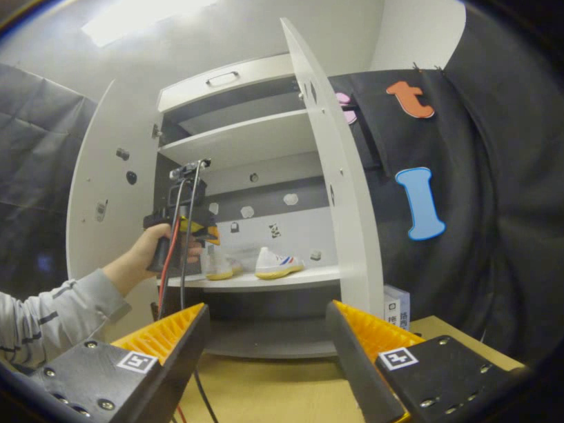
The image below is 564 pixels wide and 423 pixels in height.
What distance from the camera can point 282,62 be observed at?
57.4 cm

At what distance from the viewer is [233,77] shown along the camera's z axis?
0.585 meters

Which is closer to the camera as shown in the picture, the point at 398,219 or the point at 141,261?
the point at 141,261

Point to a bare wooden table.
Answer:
(272, 403)

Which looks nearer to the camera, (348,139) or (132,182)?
(348,139)

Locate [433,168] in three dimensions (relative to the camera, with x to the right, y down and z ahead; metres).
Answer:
(0.627, -0.204, 0.739)

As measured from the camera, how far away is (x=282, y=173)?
31.21 inches

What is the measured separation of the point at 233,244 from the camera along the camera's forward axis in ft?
2.558

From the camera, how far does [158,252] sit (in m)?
0.313

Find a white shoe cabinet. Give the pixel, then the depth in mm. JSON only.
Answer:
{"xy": [230, 85], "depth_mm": 576}

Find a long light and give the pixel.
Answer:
(148, 4)

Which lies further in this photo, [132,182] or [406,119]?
[406,119]

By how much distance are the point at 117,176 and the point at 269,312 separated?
26.63 inches

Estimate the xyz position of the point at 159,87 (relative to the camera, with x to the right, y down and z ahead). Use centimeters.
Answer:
(-44.4, -53.1, 60.8)

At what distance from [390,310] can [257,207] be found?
57.3 cm

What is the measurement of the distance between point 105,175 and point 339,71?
257.9cm

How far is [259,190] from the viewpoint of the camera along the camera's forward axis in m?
0.794

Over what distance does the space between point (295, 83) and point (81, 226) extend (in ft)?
2.387

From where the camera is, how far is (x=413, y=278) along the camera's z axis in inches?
27.73

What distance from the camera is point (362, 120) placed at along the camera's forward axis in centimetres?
86.5
